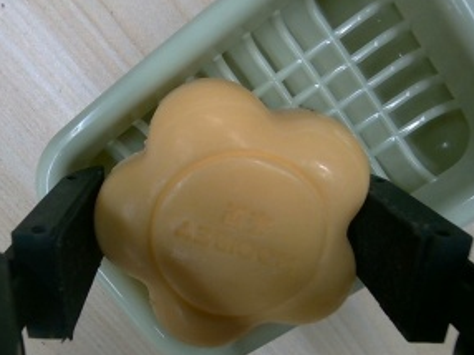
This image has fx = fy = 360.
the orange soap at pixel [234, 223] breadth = 60 mm
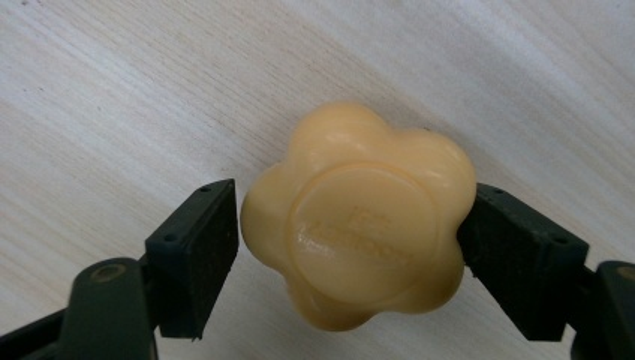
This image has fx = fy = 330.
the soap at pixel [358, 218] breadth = 55 mm
